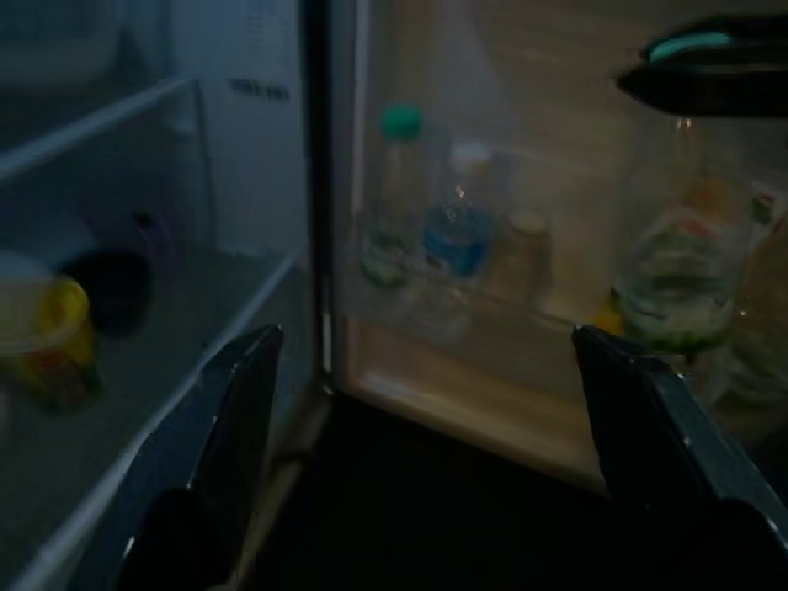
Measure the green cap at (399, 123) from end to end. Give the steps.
True size ≈ 3.1 cm
Edges: (381, 123), (420, 123)
Apparent size = 420 - 381 = 39 px
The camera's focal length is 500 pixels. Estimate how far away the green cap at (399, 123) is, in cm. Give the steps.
Depth = focal length · true size / apparent size = 500 · 3.1 / 39 = 39.7 cm
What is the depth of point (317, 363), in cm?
74.9
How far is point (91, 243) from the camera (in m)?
0.52
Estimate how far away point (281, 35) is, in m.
0.46
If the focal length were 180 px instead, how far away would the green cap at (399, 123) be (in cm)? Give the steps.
Depth = focal length · true size / apparent size = 180 · 3.1 / 39 = 14.3 cm
